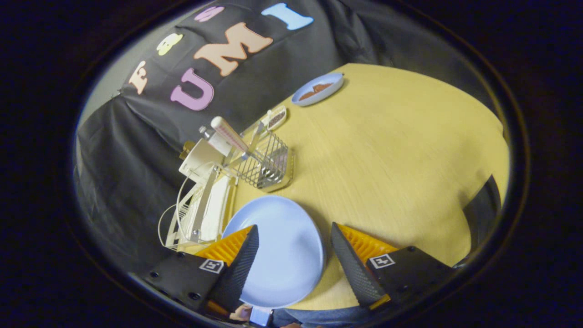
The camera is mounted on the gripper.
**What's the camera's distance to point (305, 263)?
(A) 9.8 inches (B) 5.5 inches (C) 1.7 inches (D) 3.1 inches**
B

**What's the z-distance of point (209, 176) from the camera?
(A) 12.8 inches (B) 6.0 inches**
A

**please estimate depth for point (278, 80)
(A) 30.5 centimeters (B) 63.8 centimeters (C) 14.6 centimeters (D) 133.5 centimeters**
B

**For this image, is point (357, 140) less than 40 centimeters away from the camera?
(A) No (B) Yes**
B

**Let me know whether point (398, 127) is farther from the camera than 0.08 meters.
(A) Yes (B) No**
A

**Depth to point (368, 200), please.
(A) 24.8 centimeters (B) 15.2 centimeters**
B

